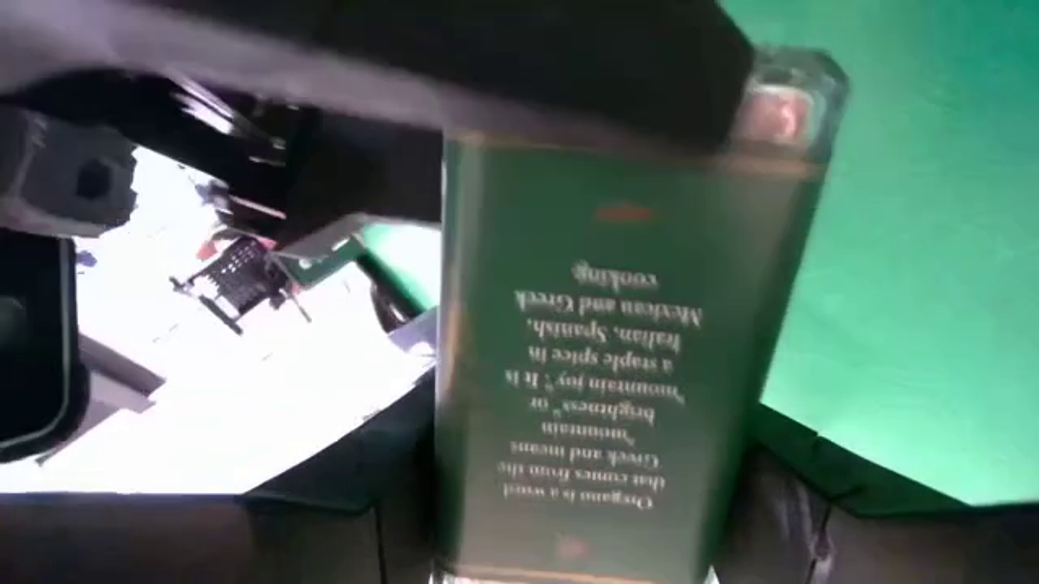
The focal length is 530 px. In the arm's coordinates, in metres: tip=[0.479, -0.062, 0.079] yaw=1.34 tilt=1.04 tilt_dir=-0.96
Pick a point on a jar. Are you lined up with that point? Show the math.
Jar: pixel (625, 326)
Where the gripper would land, going straight down: (796, 190)
Offset right in the image ≈ 0.009 m (as if seen from straight overhead; perspective puts the point's pixel left of the landing spot)
Offset up in the image ≈ 0.050 m (as if seen from straight overhead; perspective puts the point's pixel below the landing spot)
Image right, in the arm's axes = (cos(yaw), sin(yaw)) = (cos(1.34), sin(1.34)) = (0.229, 0.973)
Image up, in the arm's axes = (-sin(yaw), cos(yaw)) = (-0.973, 0.229)
Move = offset right × image right + offset up × image up = 0.009 × (0.229, 0.973) + 0.050 × (-0.973, 0.229) = (-0.047, 0.020) m
New position = tip + move = (0.479, -0.062) + (-0.047, 0.020) = (0.432, -0.042) m
Length of the move = √((-0.047)² + 0.020²) = 0.051 m
Lined up (within 0.02 m)? 0.051 ≥ 0.02, so no
